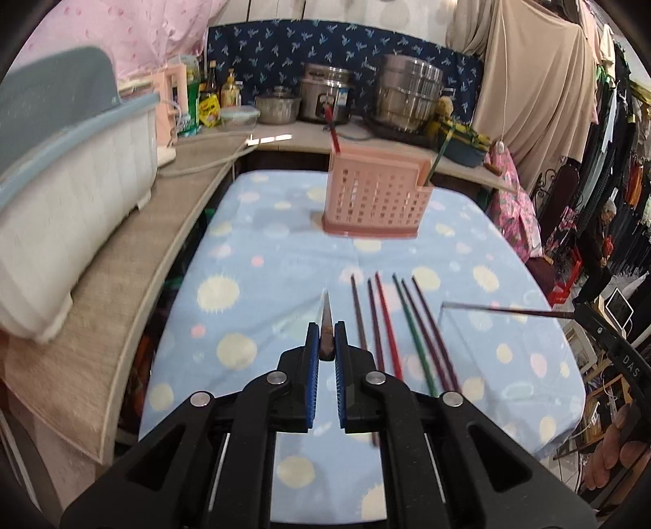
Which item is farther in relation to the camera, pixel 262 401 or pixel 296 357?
pixel 296 357

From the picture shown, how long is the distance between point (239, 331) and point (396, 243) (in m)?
0.30

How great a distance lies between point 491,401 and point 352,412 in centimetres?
29.8

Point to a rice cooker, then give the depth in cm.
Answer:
(326,98), 83.8 cm

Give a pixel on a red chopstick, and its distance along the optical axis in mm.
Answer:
(333, 133), 317 mm

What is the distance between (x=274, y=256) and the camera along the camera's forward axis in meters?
0.38

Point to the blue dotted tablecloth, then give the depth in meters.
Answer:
(265, 252), 0.387 meters

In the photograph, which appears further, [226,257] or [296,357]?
[226,257]

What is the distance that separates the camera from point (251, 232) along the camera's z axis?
0.42 metres

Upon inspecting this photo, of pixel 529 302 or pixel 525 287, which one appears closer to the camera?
pixel 529 302

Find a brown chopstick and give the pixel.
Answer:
(326, 313)

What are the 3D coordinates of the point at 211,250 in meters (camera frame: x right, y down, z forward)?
(-0.186, -0.022, 0.377)

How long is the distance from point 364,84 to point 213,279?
1225 mm

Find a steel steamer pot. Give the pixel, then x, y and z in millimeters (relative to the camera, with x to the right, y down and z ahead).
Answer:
(407,94), at (306, -638, 750)

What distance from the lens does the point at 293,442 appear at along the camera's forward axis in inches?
7.79

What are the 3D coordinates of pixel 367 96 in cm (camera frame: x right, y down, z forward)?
(21.7, -87.8, 109.3)

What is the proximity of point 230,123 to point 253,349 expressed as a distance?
796mm

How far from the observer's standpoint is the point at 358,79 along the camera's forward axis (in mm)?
1012

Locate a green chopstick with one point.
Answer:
(440,157)

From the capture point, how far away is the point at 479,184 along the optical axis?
906 millimetres

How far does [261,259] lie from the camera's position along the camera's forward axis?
376mm

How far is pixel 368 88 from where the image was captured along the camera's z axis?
3.456 feet

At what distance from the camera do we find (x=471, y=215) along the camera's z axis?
1.906ft
